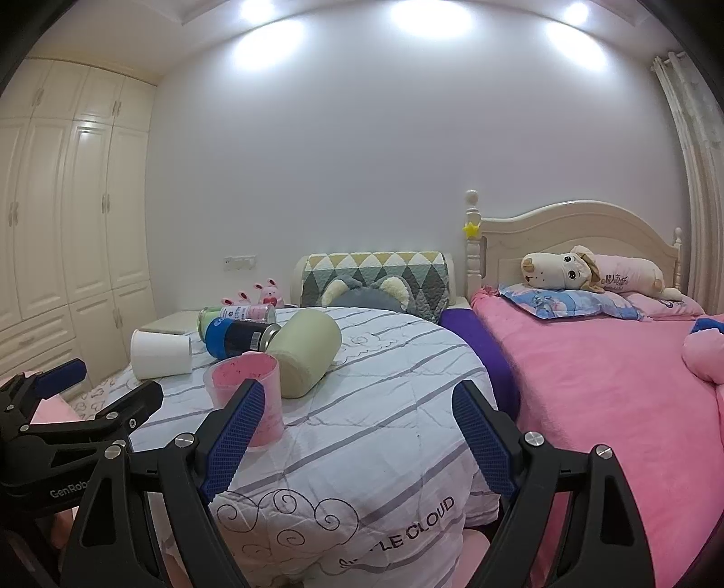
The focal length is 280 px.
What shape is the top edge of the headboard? Its top edge is a curved arch.
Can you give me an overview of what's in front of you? I'm in a bedroom, facing a cloth-covered table with several cups and bottle-like containers on it. To the right is a bed with pink bedding, pillows and plush toys, and tall cream cabinets stand on the left. My dark gripper jaws are in the foreground.
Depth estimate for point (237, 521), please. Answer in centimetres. 13.9 cm or so.
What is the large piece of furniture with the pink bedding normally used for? It is normally used for sleeping.
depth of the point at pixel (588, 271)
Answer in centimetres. The camera is 91.9 cm from the point at pixel (588, 271).
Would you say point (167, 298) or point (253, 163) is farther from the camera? Point (167, 298) is deeper.
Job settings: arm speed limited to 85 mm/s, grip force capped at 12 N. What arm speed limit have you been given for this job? 85 mm/s
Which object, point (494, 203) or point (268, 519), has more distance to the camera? Point (494, 203) is more distant.
